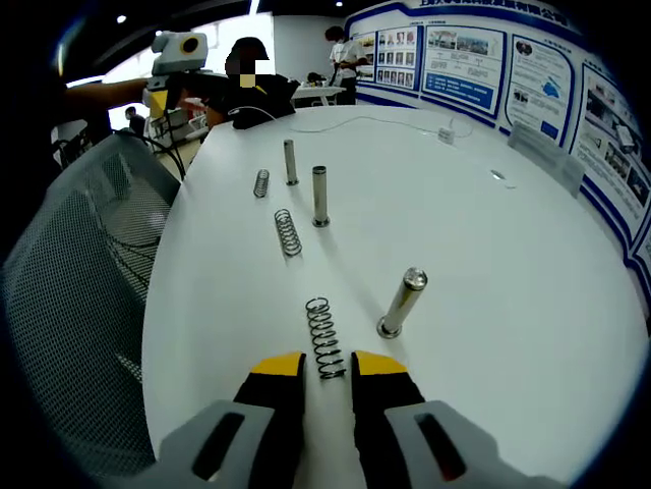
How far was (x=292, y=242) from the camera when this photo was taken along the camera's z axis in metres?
0.188

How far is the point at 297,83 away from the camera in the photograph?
539mm

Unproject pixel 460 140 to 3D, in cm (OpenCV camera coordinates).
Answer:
(39.3, -33.6, 49.2)

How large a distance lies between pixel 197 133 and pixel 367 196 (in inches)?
107.94

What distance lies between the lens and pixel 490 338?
4.71 inches

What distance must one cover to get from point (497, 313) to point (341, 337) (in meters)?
0.134

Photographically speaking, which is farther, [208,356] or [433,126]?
[433,126]

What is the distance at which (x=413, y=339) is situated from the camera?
0.127 m

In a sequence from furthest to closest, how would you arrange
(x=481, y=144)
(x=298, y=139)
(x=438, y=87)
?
1. (x=438, y=87)
2. (x=481, y=144)
3. (x=298, y=139)

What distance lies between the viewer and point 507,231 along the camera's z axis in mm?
205

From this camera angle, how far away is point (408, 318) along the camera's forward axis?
0.138 m

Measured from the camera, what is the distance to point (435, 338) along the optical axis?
0.414ft

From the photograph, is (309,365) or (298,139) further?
(298,139)

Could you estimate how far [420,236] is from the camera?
195mm

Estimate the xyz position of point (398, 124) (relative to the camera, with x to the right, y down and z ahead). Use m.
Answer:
(0.202, -0.372, 0.525)

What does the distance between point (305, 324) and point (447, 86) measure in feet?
9.510

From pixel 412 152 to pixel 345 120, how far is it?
10.77 inches

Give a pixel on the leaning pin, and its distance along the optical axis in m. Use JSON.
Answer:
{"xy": [402, 302], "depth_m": 0.101}
